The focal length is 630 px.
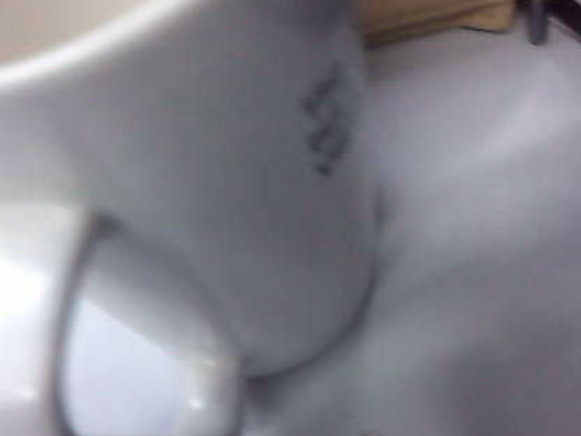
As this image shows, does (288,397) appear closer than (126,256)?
No

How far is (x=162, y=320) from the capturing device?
0.127m

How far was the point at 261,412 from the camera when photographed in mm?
169

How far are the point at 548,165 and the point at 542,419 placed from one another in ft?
0.240

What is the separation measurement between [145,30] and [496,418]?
0.132 m

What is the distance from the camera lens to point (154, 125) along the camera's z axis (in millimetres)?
73

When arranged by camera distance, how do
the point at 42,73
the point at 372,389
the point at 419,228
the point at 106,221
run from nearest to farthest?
the point at 42,73, the point at 106,221, the point at 372,389, the point at 419,228

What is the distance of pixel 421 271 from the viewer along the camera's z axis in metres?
0.180

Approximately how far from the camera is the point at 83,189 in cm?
7.8

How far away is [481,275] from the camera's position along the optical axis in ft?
0.575

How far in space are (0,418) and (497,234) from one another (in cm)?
14.5

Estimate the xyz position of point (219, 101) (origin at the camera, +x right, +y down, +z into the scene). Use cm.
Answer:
(-0.8, -1.4, 7.6)

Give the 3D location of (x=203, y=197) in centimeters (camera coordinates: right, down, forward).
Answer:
(-1.2, -0.3, 8.8)

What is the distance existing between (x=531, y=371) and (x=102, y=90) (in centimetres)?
13.4

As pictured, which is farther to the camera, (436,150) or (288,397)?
(436,150)

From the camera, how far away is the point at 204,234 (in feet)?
0.314

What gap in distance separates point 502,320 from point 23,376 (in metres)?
0.131

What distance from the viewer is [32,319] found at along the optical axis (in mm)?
71

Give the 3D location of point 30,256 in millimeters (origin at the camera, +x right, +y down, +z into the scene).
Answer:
(-31, 5, 75)

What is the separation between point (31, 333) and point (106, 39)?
0.108 feet

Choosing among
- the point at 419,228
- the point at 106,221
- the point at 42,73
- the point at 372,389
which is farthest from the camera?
the point at 419,228

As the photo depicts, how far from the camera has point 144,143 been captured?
0.074 m

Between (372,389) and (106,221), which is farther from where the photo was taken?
(372,389)
